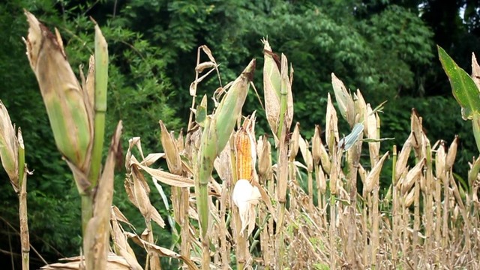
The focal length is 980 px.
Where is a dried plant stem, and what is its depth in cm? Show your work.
Position in the image: (353, 200)
Opposite edges: (350, 266), (355, 145)
Span in pixels = sqrt((355 - 350)**2 + (266 - 145)**2) = 121 px
Real span ~ 42.8 cm
Depth = focal length * real span / span in pixels = 980 * 42.8 / 121 = 346.6 cm
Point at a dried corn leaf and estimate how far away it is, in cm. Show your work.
Position in the image: (246, 203)
Opposite edges: (244, 179), (247, 235)
Span in pixels = sqrt((247 - 244)**2 + (235 - 179)**2) = 56 px
Real span ~ 16.8 cm
Depth = focal length * real span / span in pixels = 980 * 16.8 / 56 = 294.0 cm
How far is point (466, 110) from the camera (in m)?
3.412
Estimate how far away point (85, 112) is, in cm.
216.3
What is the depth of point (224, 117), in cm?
261.8
